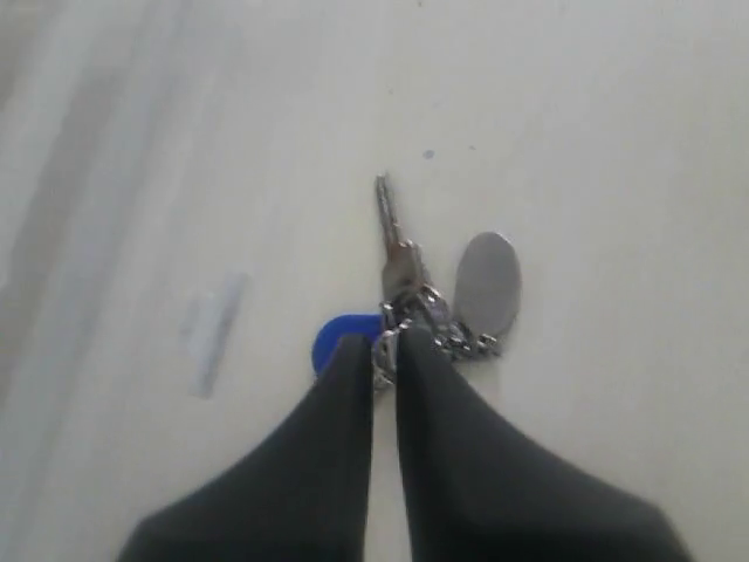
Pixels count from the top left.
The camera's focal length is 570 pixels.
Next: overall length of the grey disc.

Estimated 3.9 cm.

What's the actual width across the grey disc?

Roughly 2.3 cm.

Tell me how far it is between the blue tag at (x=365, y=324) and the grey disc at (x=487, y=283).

approx 5.0 cm

